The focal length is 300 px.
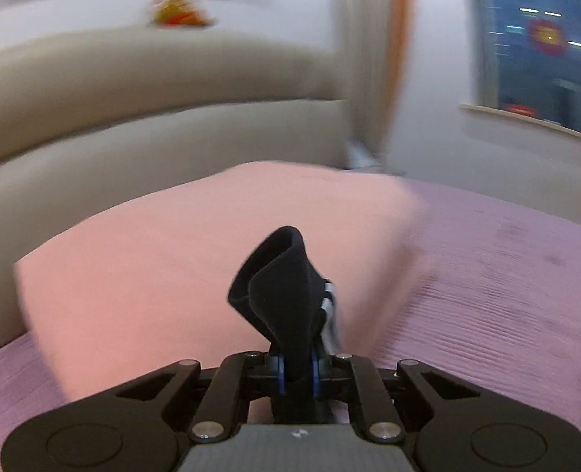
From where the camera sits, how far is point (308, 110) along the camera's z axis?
45.54 inches

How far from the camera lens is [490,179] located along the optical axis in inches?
59.00

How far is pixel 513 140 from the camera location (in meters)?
1.34

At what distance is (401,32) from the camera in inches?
56.60

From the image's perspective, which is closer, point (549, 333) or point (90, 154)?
point (549, 333)

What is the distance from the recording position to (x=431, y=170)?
5.692ft

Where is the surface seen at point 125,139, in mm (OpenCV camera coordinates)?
(-378, -231, 599)

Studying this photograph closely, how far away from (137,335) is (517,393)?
458mm

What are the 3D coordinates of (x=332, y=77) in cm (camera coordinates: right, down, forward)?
(18.8, -74.3, 126.5)

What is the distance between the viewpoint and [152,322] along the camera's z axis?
22.1cm

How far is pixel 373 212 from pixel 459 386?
1.174ft

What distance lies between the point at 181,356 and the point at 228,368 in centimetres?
13.3

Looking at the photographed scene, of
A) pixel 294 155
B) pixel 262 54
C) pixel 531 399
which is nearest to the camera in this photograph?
pixel 531 399

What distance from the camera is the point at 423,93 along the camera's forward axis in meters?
1.58

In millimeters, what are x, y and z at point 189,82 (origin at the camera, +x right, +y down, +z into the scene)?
(-276, -427, 721)

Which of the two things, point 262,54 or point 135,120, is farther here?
point 262,54

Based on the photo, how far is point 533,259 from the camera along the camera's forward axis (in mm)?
590

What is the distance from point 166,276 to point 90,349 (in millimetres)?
105

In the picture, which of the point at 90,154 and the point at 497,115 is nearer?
the point at 90,154

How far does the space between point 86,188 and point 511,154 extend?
1938mm

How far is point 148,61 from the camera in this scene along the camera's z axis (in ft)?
1.96

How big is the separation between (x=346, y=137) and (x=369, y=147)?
0.54 m

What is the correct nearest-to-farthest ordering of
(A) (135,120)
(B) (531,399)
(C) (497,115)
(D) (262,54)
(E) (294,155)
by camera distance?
(B) (531,399) → (A) (135,120) → (D) (262,54) → (E) (294,155) → (C) (497,115)
